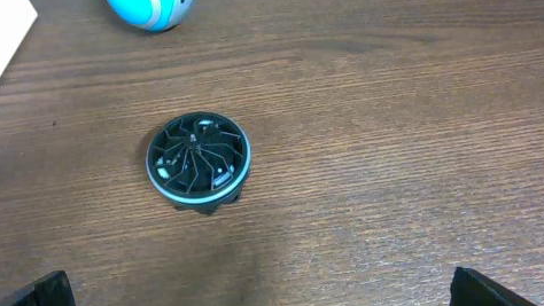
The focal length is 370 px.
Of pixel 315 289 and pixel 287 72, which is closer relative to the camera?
pixel 315 289

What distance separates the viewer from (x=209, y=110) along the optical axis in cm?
22.8

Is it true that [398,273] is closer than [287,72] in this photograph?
Yes

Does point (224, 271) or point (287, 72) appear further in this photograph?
point (287, 72)

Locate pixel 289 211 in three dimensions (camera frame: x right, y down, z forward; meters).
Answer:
(0.009, 0.031, 0.196)

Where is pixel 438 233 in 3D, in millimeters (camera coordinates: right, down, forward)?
(84, 41, 193)

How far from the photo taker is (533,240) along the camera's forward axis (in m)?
0.192

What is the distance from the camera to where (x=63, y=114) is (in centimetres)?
22.3

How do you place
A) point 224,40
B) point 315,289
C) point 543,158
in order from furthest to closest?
point 224,40 → point 543,158 → point 315,289

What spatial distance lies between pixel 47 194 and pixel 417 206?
19.9 cm

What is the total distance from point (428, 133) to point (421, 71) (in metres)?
0.049

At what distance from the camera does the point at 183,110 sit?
227 mm

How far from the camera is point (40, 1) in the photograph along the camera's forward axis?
27.6 cm

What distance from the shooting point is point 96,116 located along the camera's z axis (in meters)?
0.223

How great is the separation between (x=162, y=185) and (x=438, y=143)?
0.156 meters

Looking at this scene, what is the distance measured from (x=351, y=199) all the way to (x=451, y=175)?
0.058 m

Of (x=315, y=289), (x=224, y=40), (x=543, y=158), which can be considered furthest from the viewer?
(x=224, y=40)

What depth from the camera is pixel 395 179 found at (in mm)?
208

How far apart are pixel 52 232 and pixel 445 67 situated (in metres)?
0.256

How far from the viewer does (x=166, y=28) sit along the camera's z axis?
9.70 inches

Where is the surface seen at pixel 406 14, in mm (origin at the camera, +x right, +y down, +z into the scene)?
(98, -101, 275)

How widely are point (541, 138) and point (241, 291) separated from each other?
0.632 feet

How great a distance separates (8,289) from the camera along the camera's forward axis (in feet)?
0.561
